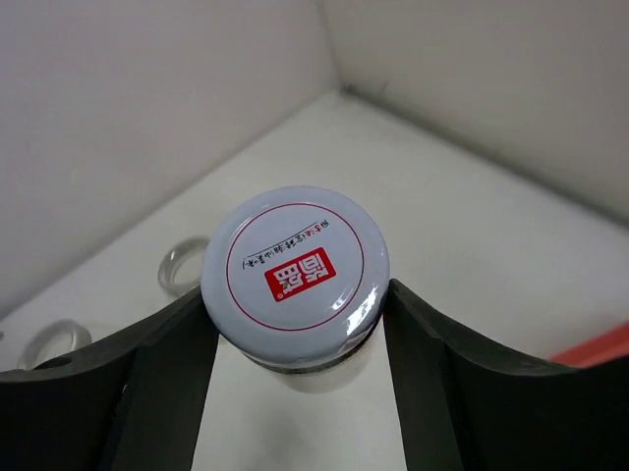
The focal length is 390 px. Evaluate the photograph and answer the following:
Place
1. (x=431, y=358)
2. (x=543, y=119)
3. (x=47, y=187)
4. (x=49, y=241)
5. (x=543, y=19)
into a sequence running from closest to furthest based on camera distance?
1. (x=431, y=358)
2. (x=543, y=19)
3. (x=543, y=119)
4. (x=47, y=187)
5. (x=49, y=241)

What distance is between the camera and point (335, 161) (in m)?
0.574

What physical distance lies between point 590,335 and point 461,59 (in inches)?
12.62

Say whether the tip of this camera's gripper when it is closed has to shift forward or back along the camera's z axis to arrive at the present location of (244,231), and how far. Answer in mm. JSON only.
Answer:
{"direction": "back", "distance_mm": 20}

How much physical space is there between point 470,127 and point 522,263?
0.201m

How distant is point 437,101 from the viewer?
52.2 cm

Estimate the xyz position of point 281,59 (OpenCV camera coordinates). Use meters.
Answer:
(-0.056, -0.289, 0.624)

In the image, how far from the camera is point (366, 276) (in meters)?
0.116

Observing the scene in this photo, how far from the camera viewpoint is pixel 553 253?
0.396 meters

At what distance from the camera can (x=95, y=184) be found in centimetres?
56.6

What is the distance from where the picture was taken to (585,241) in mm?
394

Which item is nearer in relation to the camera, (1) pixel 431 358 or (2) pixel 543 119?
(1) pixel 431 358

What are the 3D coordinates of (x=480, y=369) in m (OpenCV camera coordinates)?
(0.027, 0.022, 0.065)

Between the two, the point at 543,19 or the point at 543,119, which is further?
the point at 543,119

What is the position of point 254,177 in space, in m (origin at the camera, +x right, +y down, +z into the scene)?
(-0.097, -0.095, 0.604)

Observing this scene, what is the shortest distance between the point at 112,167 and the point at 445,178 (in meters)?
0.472

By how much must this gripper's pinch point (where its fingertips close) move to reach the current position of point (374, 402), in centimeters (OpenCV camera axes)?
(5.9, 13.3, 20.8)

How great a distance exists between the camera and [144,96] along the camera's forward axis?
0.541 m

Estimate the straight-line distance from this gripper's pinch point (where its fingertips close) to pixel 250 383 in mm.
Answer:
292

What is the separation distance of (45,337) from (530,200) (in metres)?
0.641

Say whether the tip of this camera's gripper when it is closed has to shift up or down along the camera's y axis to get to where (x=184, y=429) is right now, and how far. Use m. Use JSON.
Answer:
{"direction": "down", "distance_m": 0.033}

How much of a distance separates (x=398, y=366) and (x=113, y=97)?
0.550 m

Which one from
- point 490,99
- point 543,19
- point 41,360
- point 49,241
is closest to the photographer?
point 543,19

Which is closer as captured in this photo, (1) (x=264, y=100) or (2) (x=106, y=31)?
(2) (x=106, y=31)

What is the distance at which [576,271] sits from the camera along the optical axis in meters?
0.378

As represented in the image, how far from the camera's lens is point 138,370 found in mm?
78

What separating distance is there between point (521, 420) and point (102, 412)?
0.066 metres
